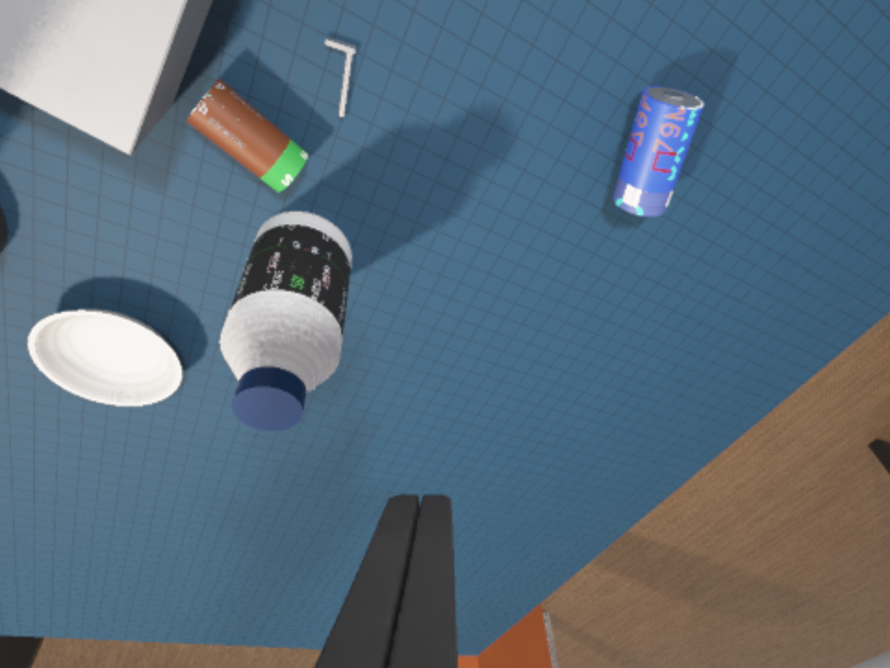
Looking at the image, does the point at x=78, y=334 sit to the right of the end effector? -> No
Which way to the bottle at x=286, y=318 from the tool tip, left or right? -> left
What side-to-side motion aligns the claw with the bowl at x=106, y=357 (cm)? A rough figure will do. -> 25 left
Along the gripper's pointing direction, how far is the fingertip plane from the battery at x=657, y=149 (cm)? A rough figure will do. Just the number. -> 22
